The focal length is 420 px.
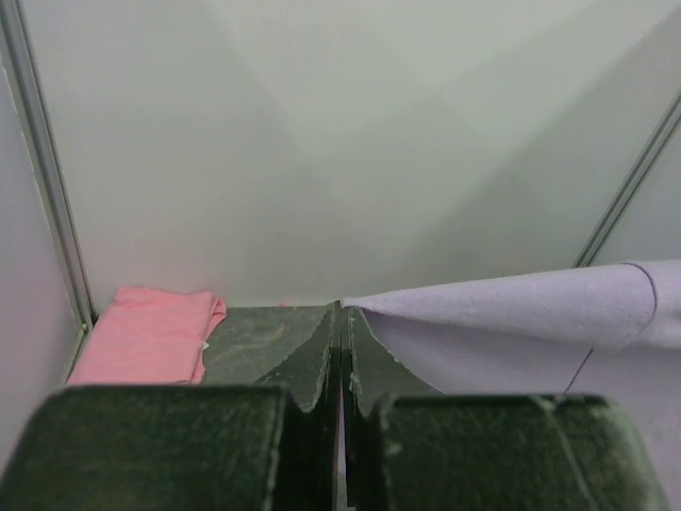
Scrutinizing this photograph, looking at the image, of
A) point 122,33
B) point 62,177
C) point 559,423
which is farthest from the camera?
point 62,177

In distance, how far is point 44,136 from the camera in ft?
2.097

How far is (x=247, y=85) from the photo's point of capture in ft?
2.232

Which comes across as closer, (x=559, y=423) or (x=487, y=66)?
(x=559, y=423)

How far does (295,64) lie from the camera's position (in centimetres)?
67.7

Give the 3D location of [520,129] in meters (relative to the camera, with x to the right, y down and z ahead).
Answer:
(0.354, -0.259, 0.842)

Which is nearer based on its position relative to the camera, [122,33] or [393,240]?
[122,33]

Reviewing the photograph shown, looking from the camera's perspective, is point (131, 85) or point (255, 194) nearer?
point (131, 85)

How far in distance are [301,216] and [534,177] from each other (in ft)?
1.716

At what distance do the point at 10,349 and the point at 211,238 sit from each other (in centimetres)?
36.5

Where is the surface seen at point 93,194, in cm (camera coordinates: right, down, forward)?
(-44.7, -11.0, 72.9)

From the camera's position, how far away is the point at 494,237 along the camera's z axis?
1002mm

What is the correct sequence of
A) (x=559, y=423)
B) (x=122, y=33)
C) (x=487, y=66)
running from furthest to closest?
(x=487, y=66) > (x=122, y=33) > (x=559, y=423)

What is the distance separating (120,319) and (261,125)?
1.533ft

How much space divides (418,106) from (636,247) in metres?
0.642

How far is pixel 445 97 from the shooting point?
0.768m

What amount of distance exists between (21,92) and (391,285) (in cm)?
78.0

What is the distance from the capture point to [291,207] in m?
0.833

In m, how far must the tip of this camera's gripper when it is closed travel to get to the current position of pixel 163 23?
0.637

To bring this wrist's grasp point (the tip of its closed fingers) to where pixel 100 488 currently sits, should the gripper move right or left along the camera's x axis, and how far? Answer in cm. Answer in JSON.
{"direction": "left", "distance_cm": 1.6}

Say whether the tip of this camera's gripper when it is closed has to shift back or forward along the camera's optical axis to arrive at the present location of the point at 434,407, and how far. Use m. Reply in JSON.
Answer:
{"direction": "back", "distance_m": 0.117}

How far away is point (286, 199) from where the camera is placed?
822 mm

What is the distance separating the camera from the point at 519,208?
0.964 m

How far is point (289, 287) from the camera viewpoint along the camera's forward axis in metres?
0.954

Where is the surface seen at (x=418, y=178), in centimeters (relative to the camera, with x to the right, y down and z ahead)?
(14.9, -16.1, 85.8)

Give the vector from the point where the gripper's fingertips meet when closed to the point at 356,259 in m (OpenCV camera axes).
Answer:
(0.026, -0.013, 0.798)

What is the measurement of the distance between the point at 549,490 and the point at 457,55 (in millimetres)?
809
